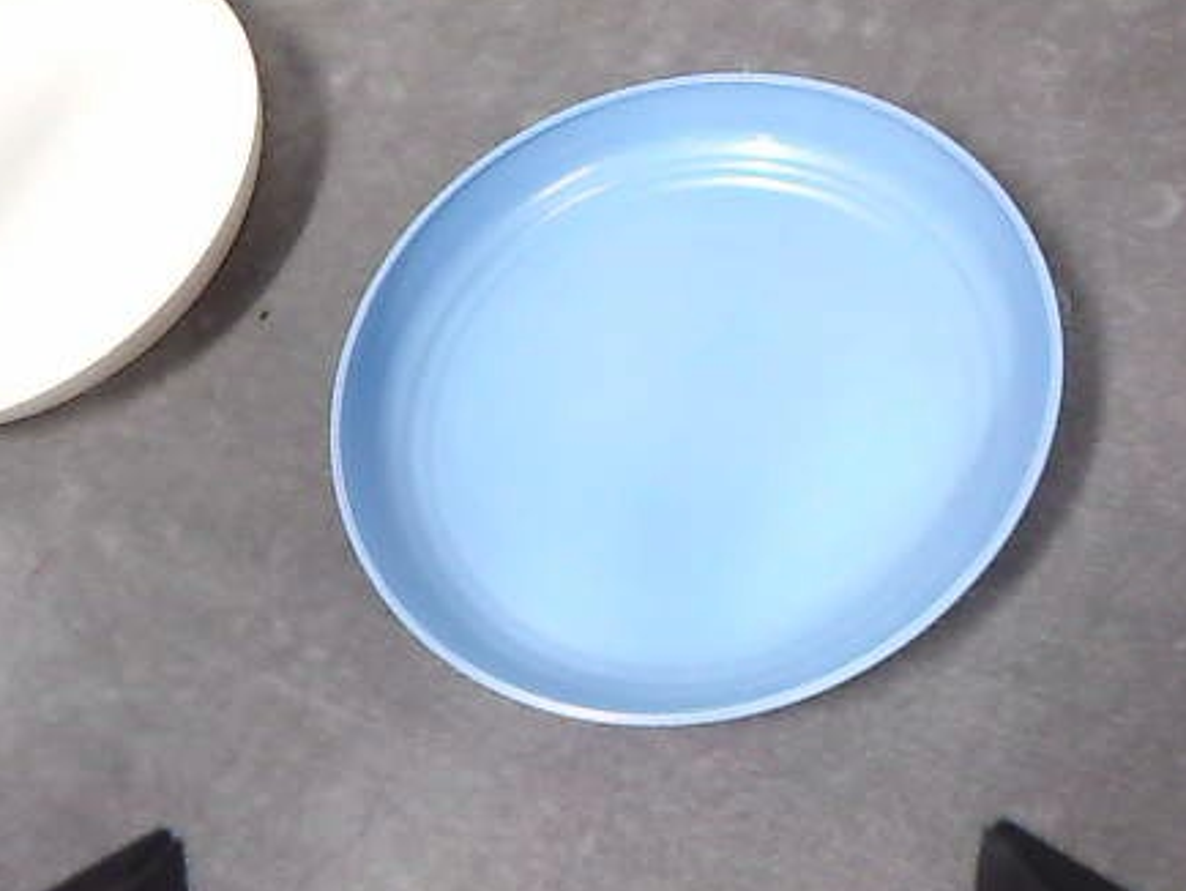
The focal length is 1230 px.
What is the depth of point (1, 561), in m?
0.398
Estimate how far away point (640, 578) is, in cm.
33.7
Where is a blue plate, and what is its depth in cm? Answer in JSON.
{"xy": [700, 389], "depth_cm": 35.5}
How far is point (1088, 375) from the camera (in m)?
0.335
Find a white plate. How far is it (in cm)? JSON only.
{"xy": [4, 184], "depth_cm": 45.1}
